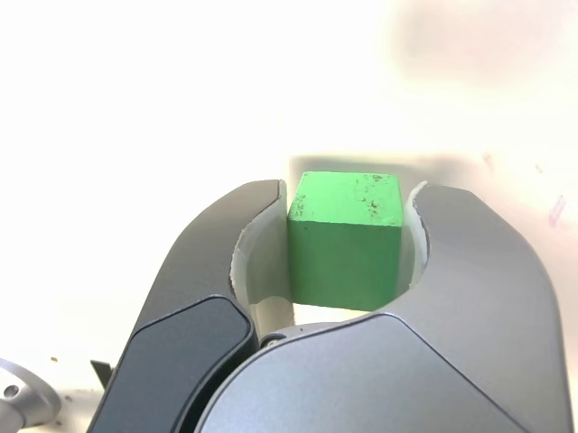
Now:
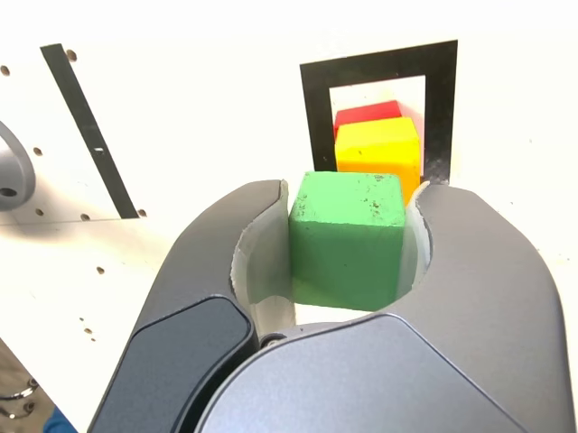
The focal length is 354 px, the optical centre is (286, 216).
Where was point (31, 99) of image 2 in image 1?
[72, 376]
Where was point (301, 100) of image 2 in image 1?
out of view
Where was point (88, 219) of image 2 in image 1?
out of view
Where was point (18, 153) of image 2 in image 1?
[51, 401]
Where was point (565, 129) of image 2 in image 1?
out of view
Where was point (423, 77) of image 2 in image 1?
out of view
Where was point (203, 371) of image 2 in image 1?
on the gripper
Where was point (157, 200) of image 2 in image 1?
out of view
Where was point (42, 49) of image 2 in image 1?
[92, 360]
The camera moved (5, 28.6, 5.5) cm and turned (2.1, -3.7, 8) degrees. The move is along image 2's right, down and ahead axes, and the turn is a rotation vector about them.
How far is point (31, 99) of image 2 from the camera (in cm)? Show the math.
Match in image 1: (72, 376)
Lens distortion: small
With the camera's turn undone = (72, 376) rotated by (-2.1, 3.7, -8) degrees = (123, 413)
Disparity in y = 413 − 99 = 314 px
Pixels from centre = 413 − 216 = 197 px
Depth = (focal length × move down − pixels from centre × move ahead) / disparity = (354 × 28.6 − 197 × 5.5) / 314 = (10124.4 − 1083.5) / 314 = 9040.9 / 314 = 28.8 cm
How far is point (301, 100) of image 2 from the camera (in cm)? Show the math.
Match in image 1: out of view, so can't triangulate
Depth by eye ≈ 24.6 cm
